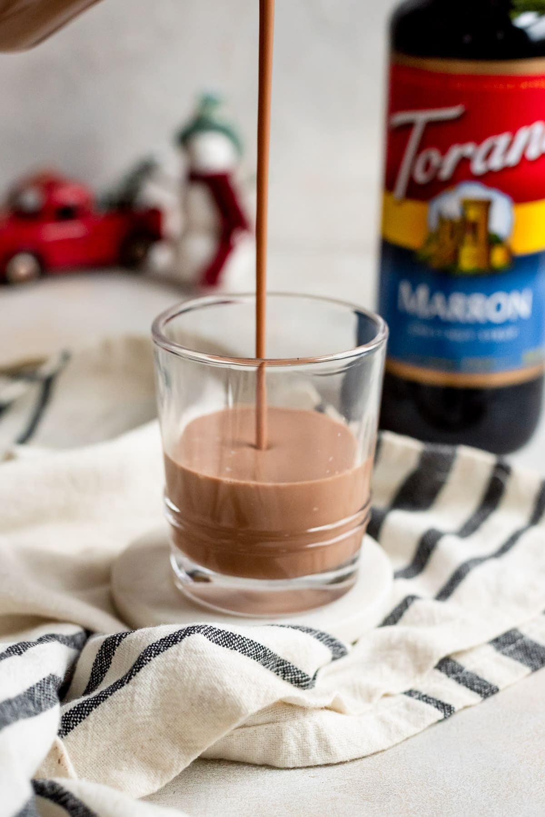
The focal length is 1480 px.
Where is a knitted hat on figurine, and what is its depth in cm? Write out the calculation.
Location: (209, 122)
Edge pixels: (189, 122), (235, 128)
Size in pixels = √((235 - 189)² + (128 - 122)²) = 46 px
Real size ≈ 2.7 cm
Depth = focal length · real size / size in pixels = 1480 · 2.7 / 46 = 86.9 cm
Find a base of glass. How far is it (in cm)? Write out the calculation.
Location: (260, 589)
Edge pixels: (176, 586), (349, 589)
Size in pixels = √((349 - 176)² + (589 - 586)²) = 173 px
Real size ≈ 6.0 cm
Depth = focal length · real size / size in pixels = 1480 · 6.0 / 173 = 51.3 cm
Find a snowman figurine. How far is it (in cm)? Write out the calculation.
Location: (214, 206)
Edge pixels: (207, 95), (219, 289)
Size in pixels = √((219 - 207)² + (289 - 95)²) = 194 px
Real size ≈ 11.4 cm
Depth = focal length · real size / size in pixels = 1480 · 11.4 / 194 = 87.0 cm
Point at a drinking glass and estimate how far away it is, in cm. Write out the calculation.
Location: (304, 449)
Edge pixels: (263, 615), (273, 294)
Size in pixels = √((273 - 263)² + (615 - 294)²) = 321 px
Real size ≈ 11.0 cm
Depth = focal length · real size / size in pixels = 1480 · 11.0 / 321 = 50.7 cm
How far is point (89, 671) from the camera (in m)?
0.479
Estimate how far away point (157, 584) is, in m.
0.525
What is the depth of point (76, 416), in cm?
67.4
